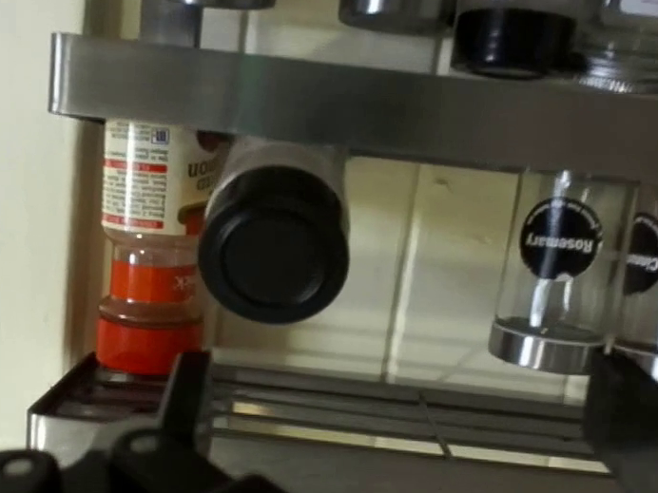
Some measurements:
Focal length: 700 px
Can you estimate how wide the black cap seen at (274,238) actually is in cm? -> About 4.2 centimeters
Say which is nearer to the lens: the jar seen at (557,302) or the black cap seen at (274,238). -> The black cap
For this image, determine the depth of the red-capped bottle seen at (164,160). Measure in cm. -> About 25.7 centimeters
